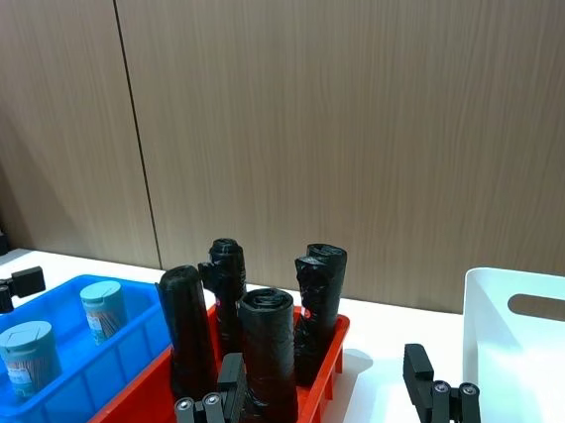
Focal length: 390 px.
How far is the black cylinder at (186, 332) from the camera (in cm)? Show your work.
True span ≈ 3.7 cm
Edge pixels: (170, 335), (209, 330)
Span in the image = √((209 - 170)² + (335 - 330)²) = 39 px
Depth = focal length · true span / span in the image = 390 · 3.7 / 39 = 37.0 cm
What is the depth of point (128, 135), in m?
0.68
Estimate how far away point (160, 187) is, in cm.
70.1
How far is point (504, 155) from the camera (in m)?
0.51
